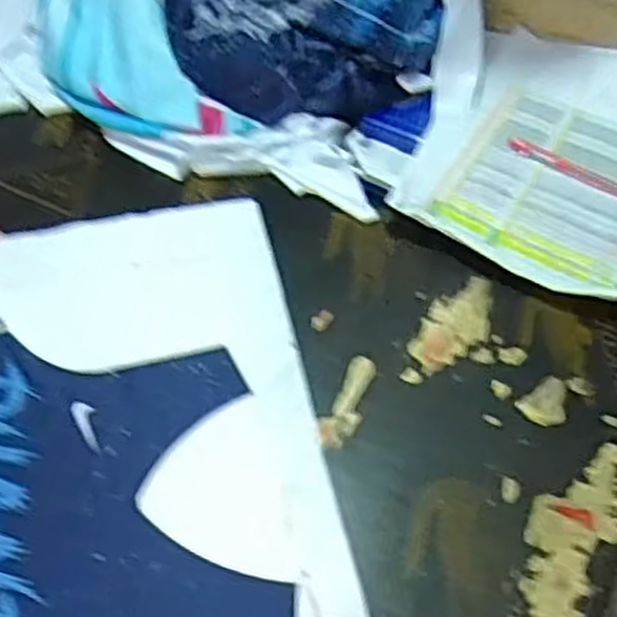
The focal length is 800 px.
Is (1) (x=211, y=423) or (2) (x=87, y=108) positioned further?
(2) (x=87, y=108)

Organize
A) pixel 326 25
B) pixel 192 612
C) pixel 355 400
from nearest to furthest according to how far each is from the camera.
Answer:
pixel 192 612 → pixel 355 400 → pixel 326 25

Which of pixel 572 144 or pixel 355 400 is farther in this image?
pixel 572 144

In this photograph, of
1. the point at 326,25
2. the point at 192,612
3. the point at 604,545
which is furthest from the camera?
the point at 326,25

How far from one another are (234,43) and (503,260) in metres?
0.299

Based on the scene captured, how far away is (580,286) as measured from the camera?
0.636 meters

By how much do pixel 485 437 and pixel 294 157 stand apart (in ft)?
0.992

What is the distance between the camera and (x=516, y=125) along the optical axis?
0.753m

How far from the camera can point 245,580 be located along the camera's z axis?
0.494 metres

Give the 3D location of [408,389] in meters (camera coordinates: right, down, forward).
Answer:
(0.072, 0.058, 0.591)

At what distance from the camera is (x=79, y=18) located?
76.0 centimetres

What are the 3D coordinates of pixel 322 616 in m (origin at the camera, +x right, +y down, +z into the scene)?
(0.007, 0.179, 0.484)

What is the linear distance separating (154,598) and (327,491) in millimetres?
126

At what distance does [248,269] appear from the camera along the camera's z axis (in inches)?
25.28

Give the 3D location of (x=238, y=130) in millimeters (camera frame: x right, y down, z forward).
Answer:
(-65, -164, 721)

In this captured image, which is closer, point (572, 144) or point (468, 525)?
point (468, 525)

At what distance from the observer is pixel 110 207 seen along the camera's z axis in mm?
686

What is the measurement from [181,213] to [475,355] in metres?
0.267

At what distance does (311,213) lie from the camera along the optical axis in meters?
0.694

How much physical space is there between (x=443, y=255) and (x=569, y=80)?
0.793ft

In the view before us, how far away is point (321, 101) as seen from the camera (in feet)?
2.378

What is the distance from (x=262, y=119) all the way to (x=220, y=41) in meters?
0.079

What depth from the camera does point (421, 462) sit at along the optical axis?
21.71 inches
